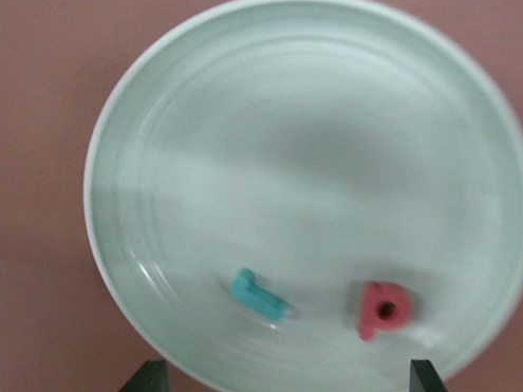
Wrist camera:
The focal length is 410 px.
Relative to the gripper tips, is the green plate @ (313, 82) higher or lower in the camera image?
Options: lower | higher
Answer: higher
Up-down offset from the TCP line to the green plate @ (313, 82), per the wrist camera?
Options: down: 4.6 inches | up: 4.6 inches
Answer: up: 4.6 inches
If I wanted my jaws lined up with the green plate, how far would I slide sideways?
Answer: right: 0.4 inches
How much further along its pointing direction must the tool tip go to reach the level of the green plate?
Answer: 0.9 inches
